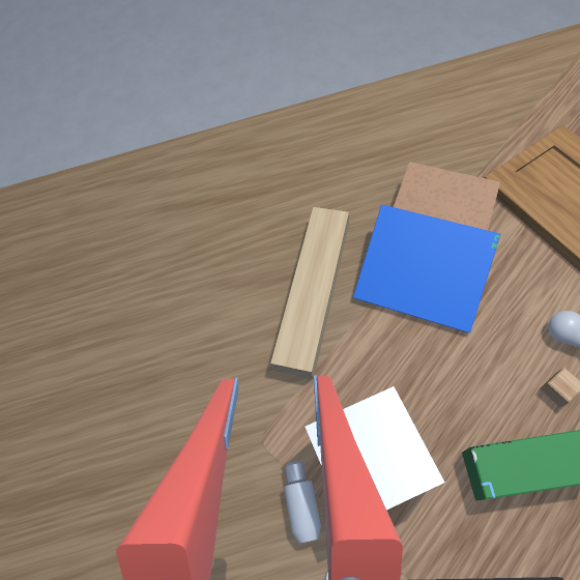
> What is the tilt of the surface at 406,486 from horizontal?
0 degrees
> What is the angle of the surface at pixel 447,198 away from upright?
90 degrees
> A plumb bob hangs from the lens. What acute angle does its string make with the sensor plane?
63 degrees
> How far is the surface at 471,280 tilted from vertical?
67 degrees
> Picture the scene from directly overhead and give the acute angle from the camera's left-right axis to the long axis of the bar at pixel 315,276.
76 degrees
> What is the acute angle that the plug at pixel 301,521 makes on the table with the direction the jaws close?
80 degrees
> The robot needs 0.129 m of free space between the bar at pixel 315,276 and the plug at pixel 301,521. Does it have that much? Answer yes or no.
no
